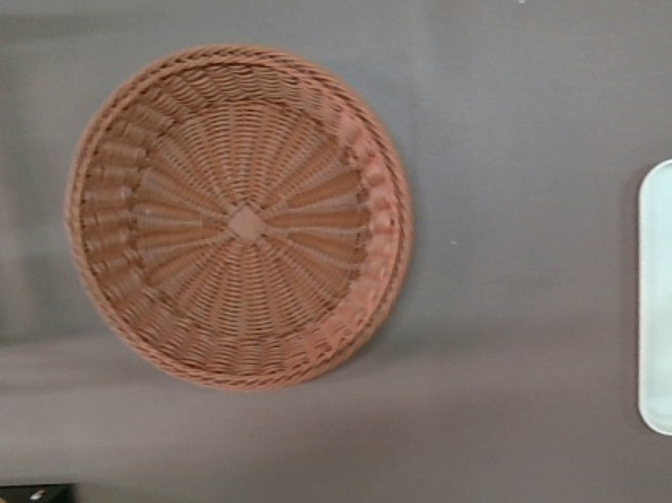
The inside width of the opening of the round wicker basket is 27.7 cm.
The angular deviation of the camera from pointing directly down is 7°.
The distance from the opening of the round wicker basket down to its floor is 4.6 cm.
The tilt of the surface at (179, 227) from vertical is 89°.
